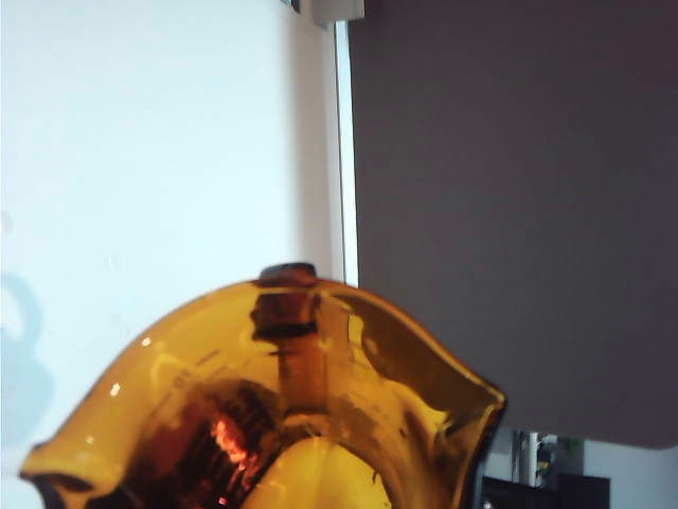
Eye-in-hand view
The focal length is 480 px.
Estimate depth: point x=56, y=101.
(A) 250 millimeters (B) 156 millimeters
A
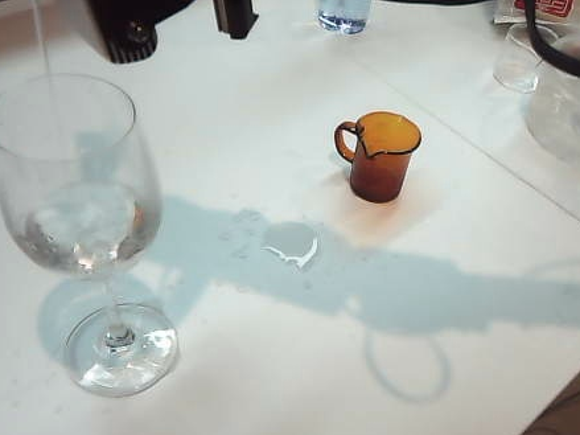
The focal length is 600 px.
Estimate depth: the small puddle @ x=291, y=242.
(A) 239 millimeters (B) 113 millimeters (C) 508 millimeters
C
